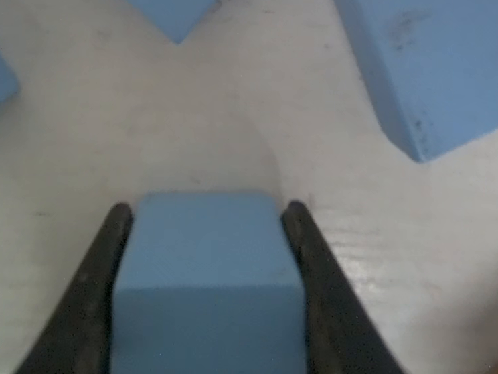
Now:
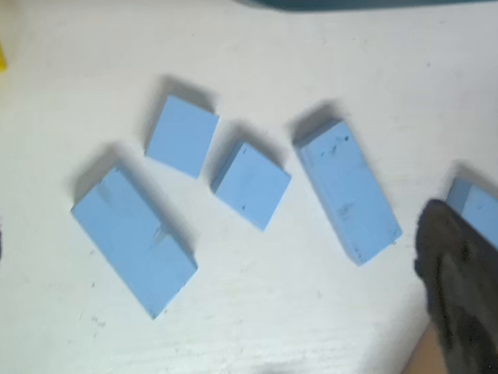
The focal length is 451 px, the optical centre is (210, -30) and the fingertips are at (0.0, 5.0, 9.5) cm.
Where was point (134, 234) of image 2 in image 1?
out of view
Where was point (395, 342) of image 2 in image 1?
[468, 327]
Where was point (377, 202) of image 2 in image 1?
[494, 24]
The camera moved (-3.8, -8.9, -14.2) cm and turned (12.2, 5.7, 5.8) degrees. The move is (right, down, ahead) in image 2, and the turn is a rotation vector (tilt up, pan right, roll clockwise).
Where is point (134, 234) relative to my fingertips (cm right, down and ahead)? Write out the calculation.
In image 1: out of view, so can't triangulate
Depth ≈ 21.2 cm
Right of the camera ≈ -3.6 cm
Down from the camera ≈ 11.6 cm
From the fingertips = (right, down, depth) - fingertips = (-3.6, 11.6, 21.2) - (0.0, 5.0, 9.5) = (-3.6, 6.6, 11.7) cm
Between the fingers? no
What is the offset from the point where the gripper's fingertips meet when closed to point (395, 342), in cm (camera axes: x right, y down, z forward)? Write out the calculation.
In image 1: (468, 327)
Lens distortion: small, but non-square pixels can throw off triangulation
Depth ≈ 23.0 cm
Right of the camera ≈ 9.5 cm
Down from the camera ≈ 17.7 cm
From the fingertips = (right, down, depth) - fingertips = (9.5, 17.7, 23.0) - (0.0, 5.0, 9.5) = (9.5, 12.7, 13.5) cm
Between the fingers? no
